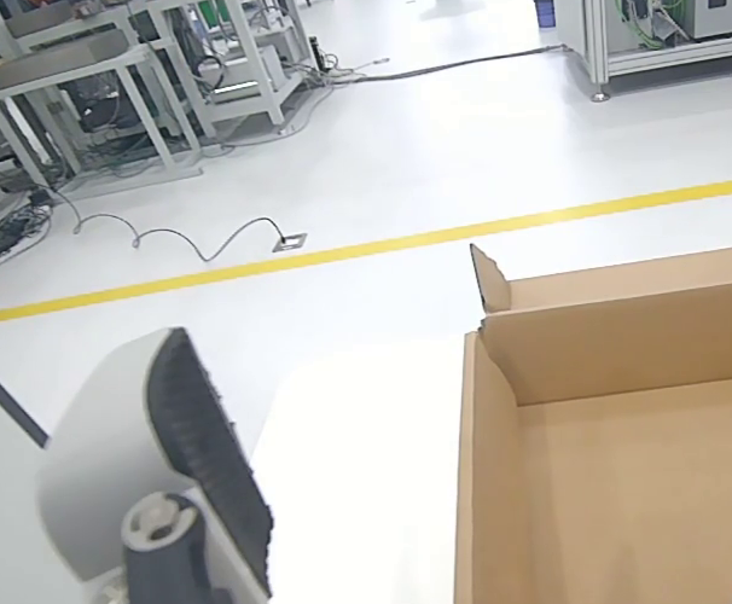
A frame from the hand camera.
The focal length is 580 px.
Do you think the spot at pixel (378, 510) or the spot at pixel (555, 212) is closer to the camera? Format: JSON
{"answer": "spot at pixel (378, 510)"}

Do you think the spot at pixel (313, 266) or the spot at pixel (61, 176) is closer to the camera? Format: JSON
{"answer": "spot at pixel (313, 266)"}

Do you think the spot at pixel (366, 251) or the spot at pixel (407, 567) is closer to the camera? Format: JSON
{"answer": "spot at pixel (407, 567)"}

